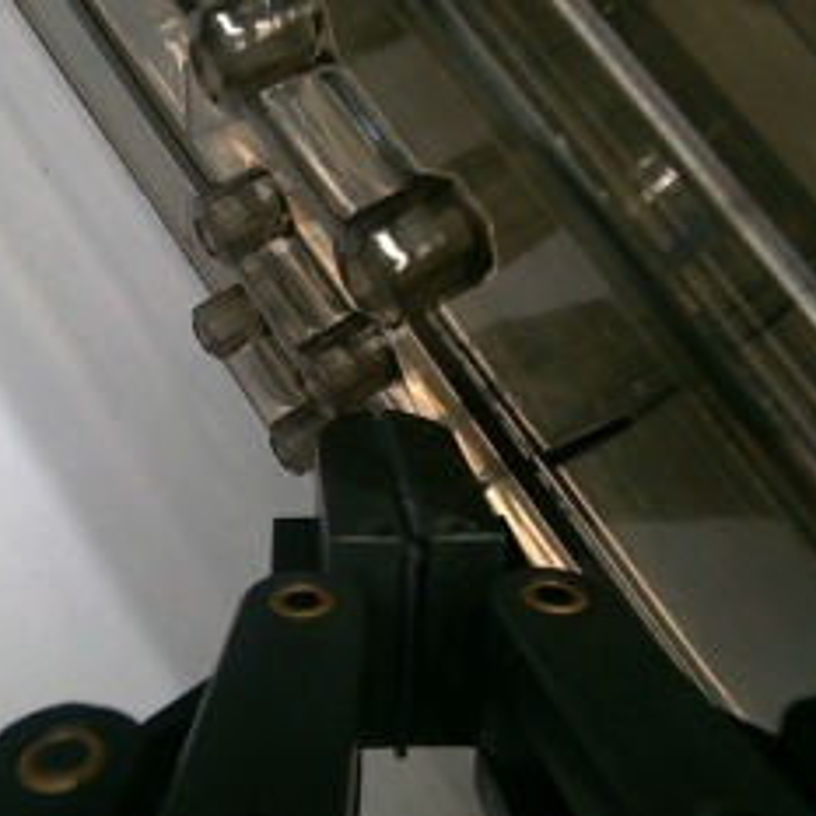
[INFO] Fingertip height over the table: 1.5 in.
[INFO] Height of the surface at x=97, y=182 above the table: 0.0 in.
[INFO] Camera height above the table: 5.8 in.
